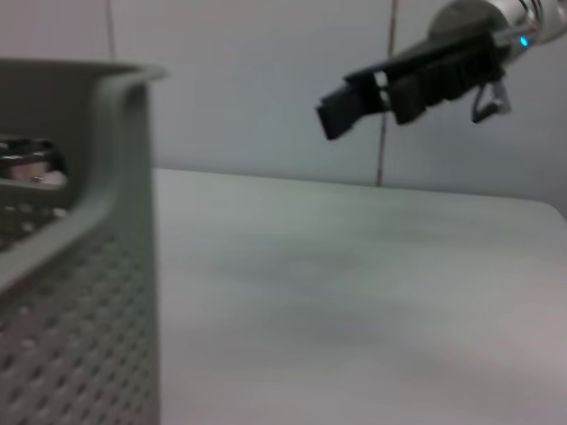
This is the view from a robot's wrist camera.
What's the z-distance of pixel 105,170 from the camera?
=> About 17.4 cm
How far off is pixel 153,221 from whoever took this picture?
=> About 23.1 cm
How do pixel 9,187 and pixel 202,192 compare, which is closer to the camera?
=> Pixel 9,187
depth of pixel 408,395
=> About 34.1 cm
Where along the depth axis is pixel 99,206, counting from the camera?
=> About 16.8 cm
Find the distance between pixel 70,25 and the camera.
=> About 77.0 cm
